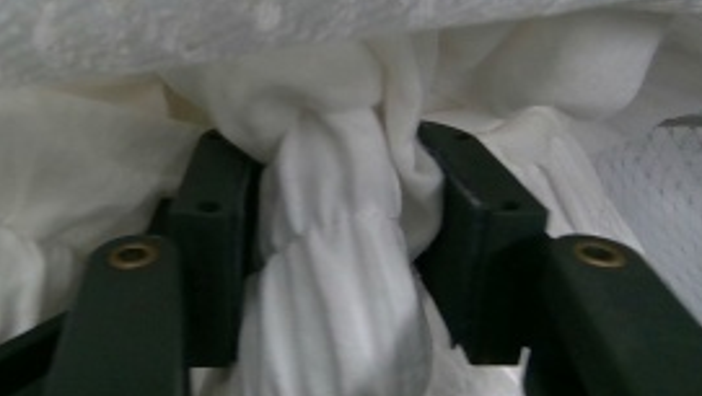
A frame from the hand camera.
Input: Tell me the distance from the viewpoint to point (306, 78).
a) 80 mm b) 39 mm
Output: a) 80 mm
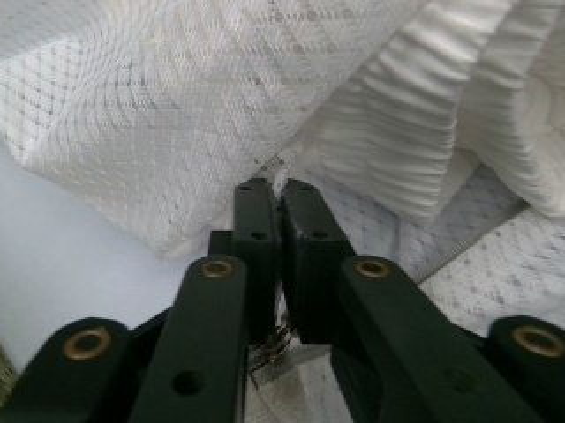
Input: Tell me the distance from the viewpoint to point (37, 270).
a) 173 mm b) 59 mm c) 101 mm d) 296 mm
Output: a) 173 mm
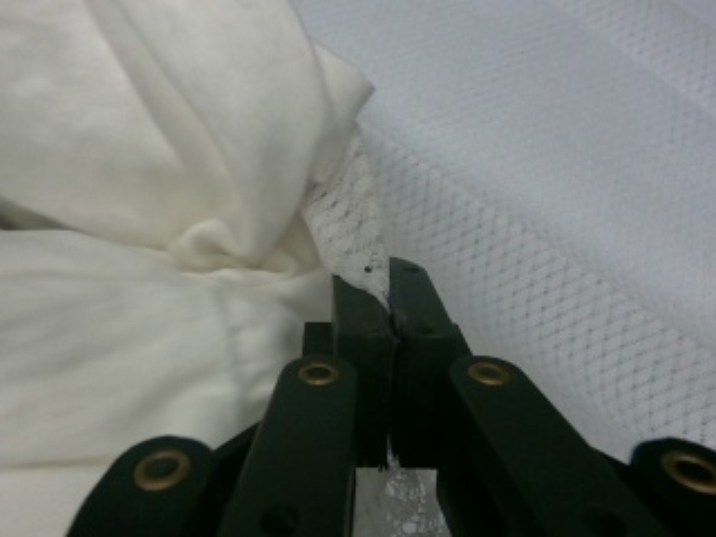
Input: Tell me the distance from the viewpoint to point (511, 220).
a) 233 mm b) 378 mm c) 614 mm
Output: a) 233 mm
